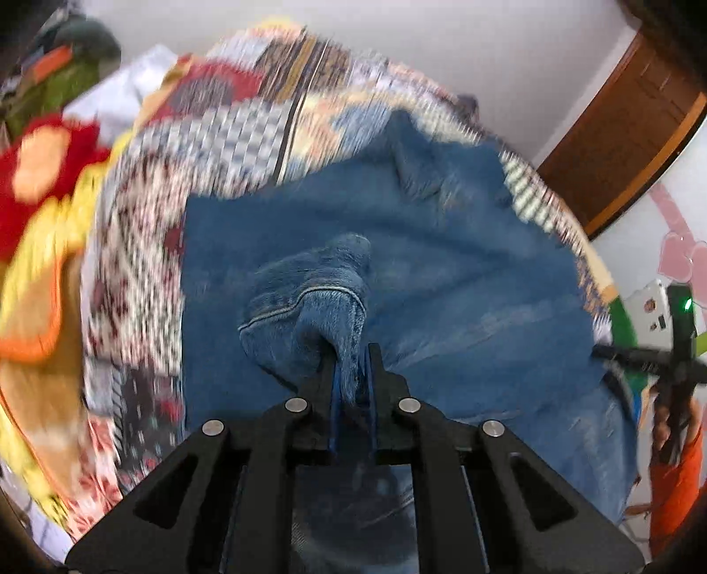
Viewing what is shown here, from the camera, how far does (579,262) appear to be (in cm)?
34.8

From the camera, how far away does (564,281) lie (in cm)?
28.1

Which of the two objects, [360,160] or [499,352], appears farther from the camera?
[360,160]

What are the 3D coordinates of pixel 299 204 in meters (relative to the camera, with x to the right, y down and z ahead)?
(-0.050, -0.073, 0.237)

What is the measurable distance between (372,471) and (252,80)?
0.56m

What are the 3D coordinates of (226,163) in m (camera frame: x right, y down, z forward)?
(-0.144, -0.137, 0.261)

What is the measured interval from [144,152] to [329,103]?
0.828 feet

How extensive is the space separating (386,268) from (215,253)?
14.2cm

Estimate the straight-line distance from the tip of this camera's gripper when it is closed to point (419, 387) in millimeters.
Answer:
69

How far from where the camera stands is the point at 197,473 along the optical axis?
46mm

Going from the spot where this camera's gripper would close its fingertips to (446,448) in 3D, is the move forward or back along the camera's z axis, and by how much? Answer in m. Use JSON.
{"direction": "back", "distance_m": 0.073}

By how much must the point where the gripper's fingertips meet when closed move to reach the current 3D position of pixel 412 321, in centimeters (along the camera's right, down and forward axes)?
(4.2, -0.8, 6.2)

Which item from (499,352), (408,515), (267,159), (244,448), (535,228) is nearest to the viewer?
(244,448)

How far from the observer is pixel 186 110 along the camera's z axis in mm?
298

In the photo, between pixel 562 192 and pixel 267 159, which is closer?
pixel 267 159

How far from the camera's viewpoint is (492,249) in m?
0.27

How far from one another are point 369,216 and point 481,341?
146mm

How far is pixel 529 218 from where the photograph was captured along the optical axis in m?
0.36

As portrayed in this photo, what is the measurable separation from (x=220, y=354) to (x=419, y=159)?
25.1 centimetres

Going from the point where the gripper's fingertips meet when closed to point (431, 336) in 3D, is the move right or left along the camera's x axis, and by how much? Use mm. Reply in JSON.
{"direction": "right", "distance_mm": 56}

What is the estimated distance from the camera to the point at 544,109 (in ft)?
4.36

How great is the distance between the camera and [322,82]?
40.1 cm

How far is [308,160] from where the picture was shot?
0.29 m

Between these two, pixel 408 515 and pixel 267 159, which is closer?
pixel 408 515

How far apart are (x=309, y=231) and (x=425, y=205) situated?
0.403ft

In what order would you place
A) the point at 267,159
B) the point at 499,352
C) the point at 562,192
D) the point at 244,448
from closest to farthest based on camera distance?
the point at 244,448 → the point at 499,352 → the point at 267,159 → the point at 562,192

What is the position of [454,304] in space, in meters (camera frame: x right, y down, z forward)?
(0.081, 0.016, 0.209)
